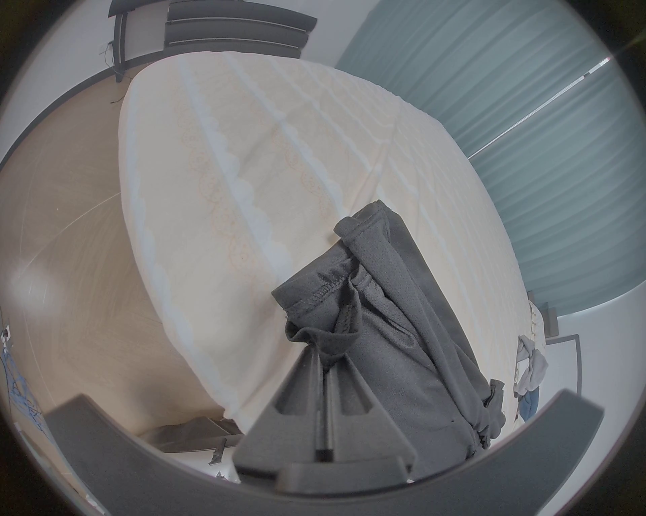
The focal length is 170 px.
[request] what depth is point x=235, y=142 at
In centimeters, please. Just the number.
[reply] 12
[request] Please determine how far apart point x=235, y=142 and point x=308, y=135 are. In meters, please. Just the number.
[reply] 0.08
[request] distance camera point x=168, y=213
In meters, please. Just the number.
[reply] 0.09
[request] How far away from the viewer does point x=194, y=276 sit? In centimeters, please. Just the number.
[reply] 9
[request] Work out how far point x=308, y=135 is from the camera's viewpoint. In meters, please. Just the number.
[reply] 0.17
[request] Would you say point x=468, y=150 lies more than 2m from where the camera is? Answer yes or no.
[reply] No
